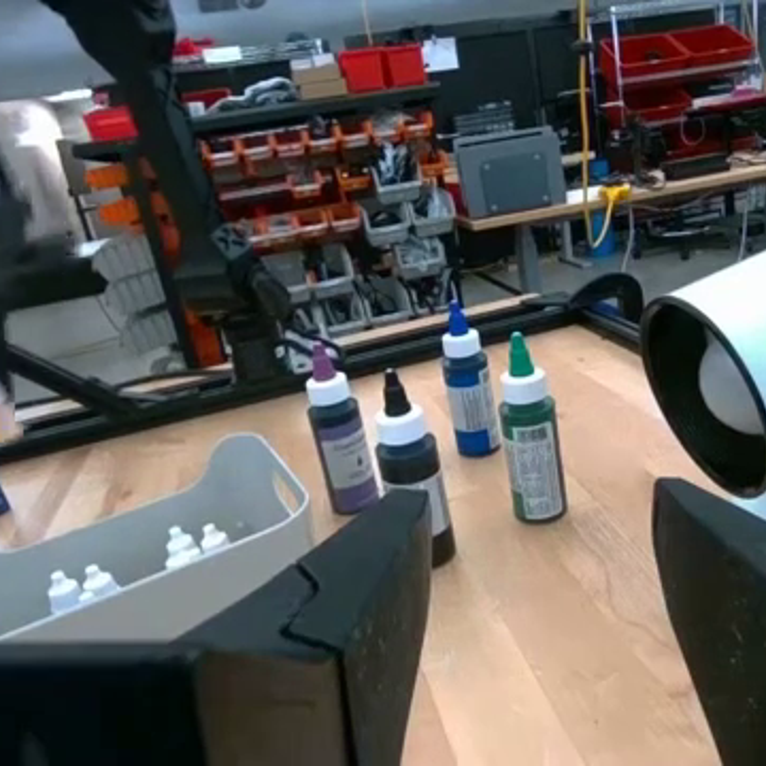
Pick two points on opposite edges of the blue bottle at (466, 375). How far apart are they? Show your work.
True span ≈ 11.7 cm
Edge pixels: (452, 303), (481, 453)
Apparent span = √((481 − 452)² + (453 − 303)²) = 153 px
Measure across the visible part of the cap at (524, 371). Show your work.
True span ≈ 3.8 cm
Edge pixels: (524, 339), (524, 403)
Apparent span = 403 − 339 = 64 px
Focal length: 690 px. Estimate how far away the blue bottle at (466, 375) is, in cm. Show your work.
Distance from the camera = focal length × true span ÷ apparent span = 690 × 11.7 ÷ 153 = 52.8 cm
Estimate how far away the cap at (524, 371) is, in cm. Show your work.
Distance from the camera = focal length × true span ÷ apparent span = 690 × 3.8 ÷ 64 = 41.0 cm
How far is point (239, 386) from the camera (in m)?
0.715
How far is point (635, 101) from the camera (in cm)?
318.3
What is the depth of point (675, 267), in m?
3.501
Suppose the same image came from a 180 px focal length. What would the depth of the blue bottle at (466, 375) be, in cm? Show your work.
Distance from the camera = focal length × true span ÷ apparent span = 180 × 11.7 ÷ 153 = 13.8 cm
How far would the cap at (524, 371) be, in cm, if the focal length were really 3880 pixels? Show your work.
Distance from the camera = focal length × true span ÷ apparent span = 3880 × 3.8 ÷ 64 = 230.4 cm
